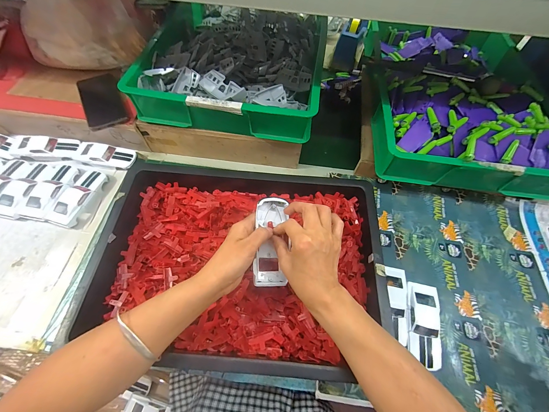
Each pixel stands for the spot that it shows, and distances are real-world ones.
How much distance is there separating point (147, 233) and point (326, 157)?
0.431m

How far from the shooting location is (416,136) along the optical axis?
17.95 inches

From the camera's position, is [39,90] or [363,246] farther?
[39,90]

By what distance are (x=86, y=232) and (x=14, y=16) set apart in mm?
535

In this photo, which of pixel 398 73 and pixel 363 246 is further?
pixel 398 73

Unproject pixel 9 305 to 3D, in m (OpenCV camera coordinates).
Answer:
(-0.452, 0.170, 0.419)

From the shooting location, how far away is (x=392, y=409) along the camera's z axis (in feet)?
0.868

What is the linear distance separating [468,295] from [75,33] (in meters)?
0.932

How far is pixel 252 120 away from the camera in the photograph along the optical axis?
0.465 m

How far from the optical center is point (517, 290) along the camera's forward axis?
46.4 cm

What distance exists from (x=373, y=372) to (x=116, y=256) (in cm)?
40.8

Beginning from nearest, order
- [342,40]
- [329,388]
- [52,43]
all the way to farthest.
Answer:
1. [329,388]
2. [52,43]
3. [342,40]

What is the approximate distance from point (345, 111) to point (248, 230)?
1.720ft

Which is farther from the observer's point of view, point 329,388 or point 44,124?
point 44,124

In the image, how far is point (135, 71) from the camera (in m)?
0.459

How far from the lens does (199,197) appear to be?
483 millimetres

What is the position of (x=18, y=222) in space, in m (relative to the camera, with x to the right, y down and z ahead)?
(-0.509, 0.032, 0.487)

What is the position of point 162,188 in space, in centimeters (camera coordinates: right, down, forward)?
(-22.3, -3.4, 48.8)

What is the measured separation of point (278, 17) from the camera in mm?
627

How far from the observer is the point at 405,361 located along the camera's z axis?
0.888 feet

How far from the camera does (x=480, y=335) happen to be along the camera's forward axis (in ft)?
1.387

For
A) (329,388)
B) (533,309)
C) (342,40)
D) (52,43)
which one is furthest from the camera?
(342,40)

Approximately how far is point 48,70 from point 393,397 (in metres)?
0.901
